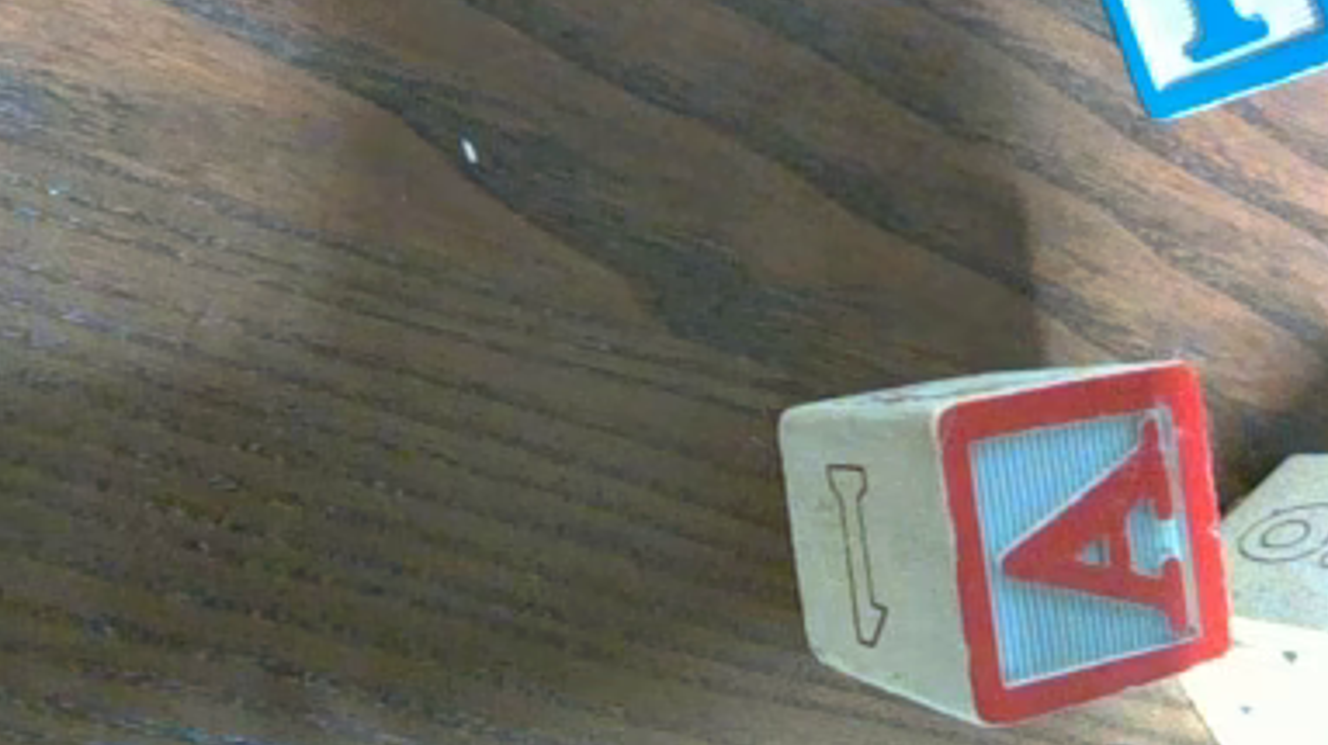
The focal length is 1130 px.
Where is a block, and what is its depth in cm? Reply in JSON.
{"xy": [1003, 493], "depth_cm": 10.0}
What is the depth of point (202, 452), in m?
0.112
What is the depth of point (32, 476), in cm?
10.8
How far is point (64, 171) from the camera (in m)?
0.110
